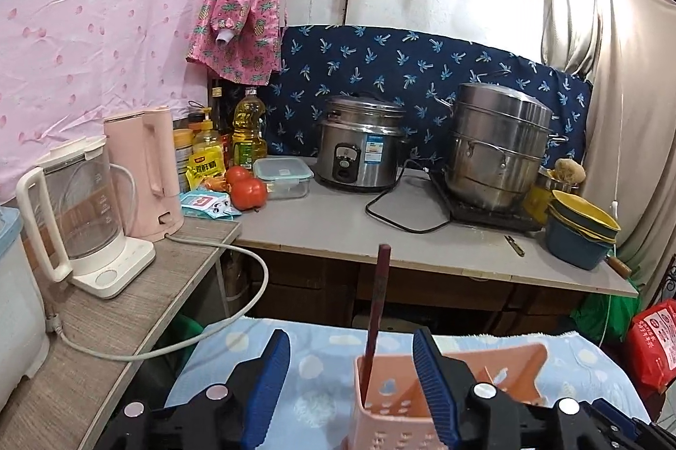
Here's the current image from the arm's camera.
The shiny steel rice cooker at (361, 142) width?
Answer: 8.7 inches
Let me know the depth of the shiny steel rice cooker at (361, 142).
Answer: 29.1 inches
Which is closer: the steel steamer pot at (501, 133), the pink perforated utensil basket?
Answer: The pink perforated utensil basket
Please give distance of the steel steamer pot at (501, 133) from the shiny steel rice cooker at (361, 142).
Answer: 14.1 inches
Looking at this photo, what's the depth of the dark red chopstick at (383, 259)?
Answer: 7.5 inches
